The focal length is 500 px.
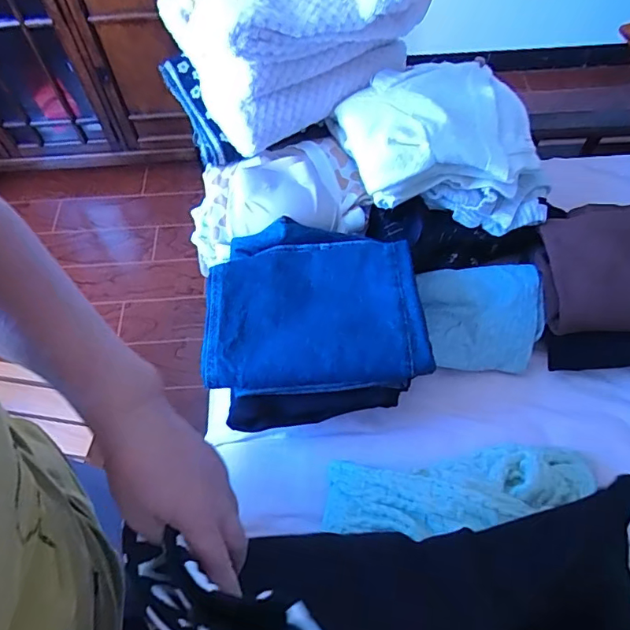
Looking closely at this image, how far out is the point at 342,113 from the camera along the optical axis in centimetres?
70.5

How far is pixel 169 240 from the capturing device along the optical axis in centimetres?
167.5

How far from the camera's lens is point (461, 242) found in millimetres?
756

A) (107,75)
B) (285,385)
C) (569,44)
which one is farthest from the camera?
(569,44)

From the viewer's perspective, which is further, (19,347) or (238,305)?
(238,305)

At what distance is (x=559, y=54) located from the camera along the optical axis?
1.870m

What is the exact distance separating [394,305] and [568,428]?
1.070ft

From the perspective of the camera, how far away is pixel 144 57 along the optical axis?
57.50 inches

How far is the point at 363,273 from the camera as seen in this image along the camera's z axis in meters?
0.653

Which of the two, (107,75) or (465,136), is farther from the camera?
(107,75)

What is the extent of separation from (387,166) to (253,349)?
28.8 centimetres

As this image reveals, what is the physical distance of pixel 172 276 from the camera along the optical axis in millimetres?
1602

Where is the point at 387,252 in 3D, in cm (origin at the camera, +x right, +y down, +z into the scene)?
(9.7, -8.3, 66.8)

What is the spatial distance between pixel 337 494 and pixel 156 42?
1357 millimetres

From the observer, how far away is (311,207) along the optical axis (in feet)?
2.304

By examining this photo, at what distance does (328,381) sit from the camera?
61.4 cm

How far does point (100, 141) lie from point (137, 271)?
0.486 metres

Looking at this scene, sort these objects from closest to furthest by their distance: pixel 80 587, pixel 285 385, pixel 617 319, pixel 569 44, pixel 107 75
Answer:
pixel 80 587
pixel 285 385
pixel 617 319
pixel 107 75
pixel 569 44

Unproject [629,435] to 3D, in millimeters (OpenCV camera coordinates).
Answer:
(444, 169, 708)

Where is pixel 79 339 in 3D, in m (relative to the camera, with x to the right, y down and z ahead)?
(-0.160, 0.017, 0.341)

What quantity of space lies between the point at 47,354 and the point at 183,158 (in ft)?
5.017

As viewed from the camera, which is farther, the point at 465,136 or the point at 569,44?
the point at 569,44

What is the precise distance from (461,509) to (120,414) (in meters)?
0.402
